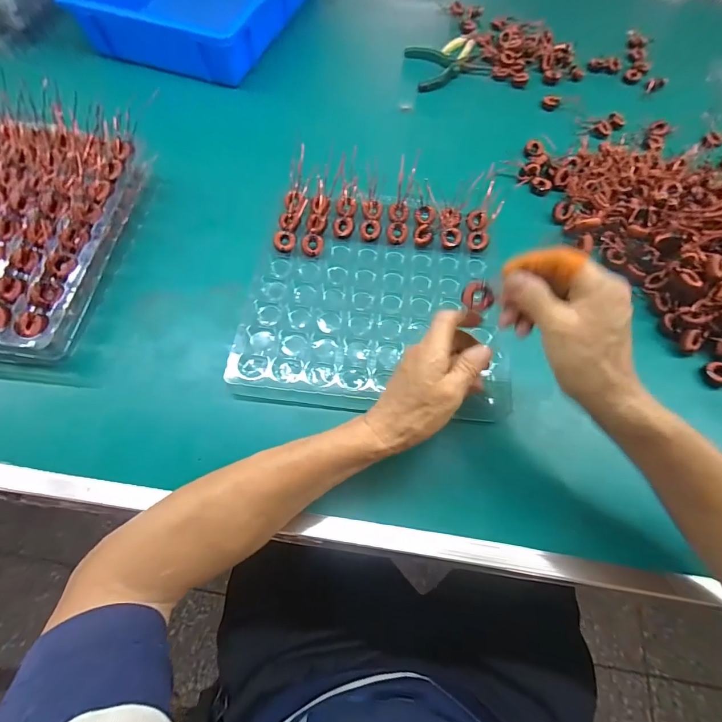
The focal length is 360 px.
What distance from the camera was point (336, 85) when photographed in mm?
613

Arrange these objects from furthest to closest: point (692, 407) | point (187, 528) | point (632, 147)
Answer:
point (632, 147), point (692, 407), point (187, 528)

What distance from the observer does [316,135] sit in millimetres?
546

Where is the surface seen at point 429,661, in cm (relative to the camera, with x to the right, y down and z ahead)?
(7.2, 32.0, 38.6)

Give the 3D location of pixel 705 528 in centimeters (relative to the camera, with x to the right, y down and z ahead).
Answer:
(25.4, 12.3, 26.7)

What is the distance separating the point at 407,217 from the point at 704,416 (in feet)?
1.316

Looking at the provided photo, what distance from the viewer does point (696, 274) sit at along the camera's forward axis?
399mm

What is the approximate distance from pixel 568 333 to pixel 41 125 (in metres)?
0.612

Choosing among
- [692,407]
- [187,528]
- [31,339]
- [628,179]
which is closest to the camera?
[187,528]

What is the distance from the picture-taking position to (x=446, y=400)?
0.287 meters

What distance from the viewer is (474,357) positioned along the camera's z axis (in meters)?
0.303

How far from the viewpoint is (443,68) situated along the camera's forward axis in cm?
62.6

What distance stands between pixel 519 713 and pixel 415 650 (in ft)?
0.363

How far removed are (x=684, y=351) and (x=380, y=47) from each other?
0.727 m

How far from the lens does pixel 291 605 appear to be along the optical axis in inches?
16.23

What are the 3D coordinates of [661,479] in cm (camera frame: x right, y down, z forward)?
(22.9, 9.1, 27.6)

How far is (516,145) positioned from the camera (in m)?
0.572

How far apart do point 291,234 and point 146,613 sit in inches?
15.08

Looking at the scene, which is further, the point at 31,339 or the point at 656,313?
the point at 656,313

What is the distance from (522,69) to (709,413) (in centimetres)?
62.2

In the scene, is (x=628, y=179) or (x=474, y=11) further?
(x=474, y=11)

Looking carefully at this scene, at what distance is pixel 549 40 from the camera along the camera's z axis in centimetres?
66.2

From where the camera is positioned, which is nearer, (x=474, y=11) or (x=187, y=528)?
(x=187, y=528)
